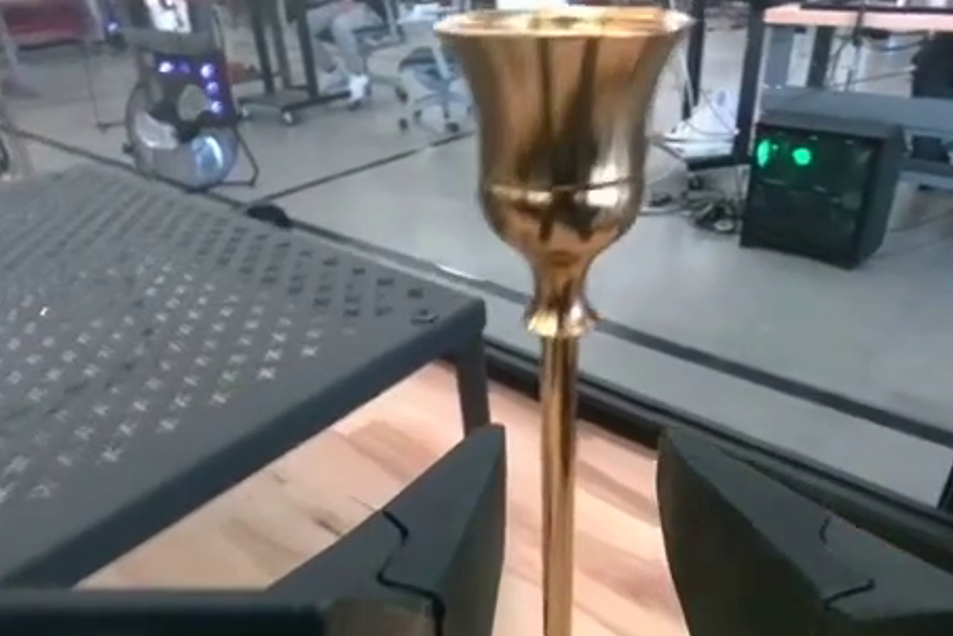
Hey, is the gold candle stick holder at <563, 66> within 1 inch of your fingertips right now?
Answer: no
